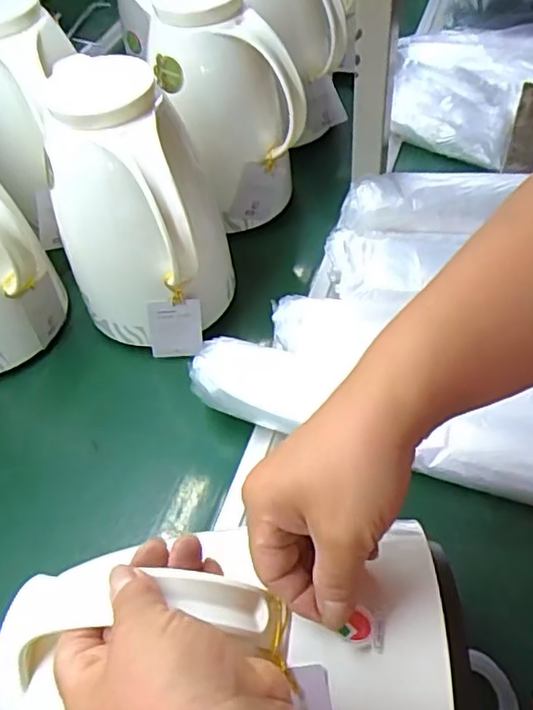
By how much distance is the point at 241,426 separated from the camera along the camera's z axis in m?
0.550

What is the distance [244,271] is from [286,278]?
0.071m

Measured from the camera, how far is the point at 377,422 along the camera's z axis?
0.264 metres

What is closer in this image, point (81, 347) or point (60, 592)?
point (60, 592)

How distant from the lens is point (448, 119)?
0.770 meters

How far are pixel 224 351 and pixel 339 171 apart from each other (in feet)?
1.216

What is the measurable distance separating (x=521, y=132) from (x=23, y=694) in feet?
2.579

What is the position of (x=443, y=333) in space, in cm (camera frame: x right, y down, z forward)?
(7.9, -1.0, 26.7)

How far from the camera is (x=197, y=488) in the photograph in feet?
1.756

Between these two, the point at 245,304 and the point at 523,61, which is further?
the point at 523,61

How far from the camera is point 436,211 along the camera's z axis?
1.862 feet

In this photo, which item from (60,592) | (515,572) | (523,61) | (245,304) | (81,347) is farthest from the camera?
(523,61)

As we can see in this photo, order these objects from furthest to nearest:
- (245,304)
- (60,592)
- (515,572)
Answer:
1. (245,304)
2. (515,572)
3. (60,592)

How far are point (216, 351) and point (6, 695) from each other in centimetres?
28.9

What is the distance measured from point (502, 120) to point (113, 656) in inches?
31.42

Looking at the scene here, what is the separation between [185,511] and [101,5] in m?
1.086

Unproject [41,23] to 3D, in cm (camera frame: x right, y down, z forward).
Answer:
(-22.6, -33.3, 59.0)

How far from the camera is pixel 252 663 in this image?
238mm

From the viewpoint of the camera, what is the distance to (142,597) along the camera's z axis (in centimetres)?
25.5

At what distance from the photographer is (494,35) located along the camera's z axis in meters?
0.941

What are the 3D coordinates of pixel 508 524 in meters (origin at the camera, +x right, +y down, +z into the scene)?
(0.194, 0.135, 0.486)

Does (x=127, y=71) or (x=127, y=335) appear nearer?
(x=127, y=71)

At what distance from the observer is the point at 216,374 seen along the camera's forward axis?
1.707ft
